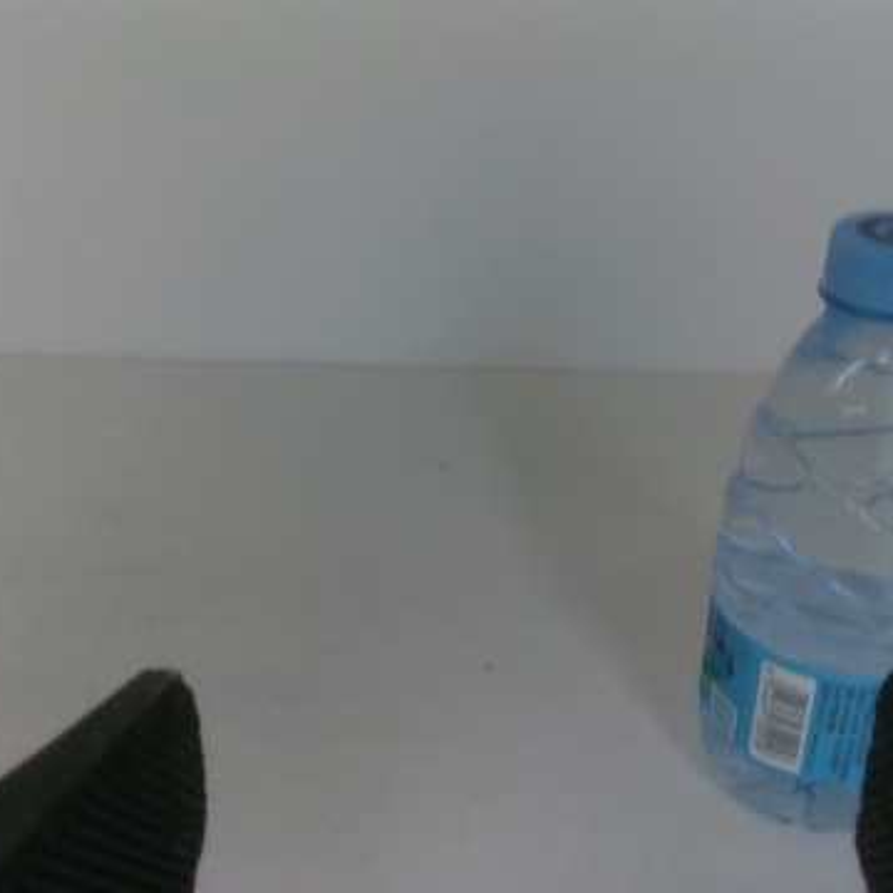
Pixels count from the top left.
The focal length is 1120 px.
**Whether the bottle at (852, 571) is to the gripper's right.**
yes

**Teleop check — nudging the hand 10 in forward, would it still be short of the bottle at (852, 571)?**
no

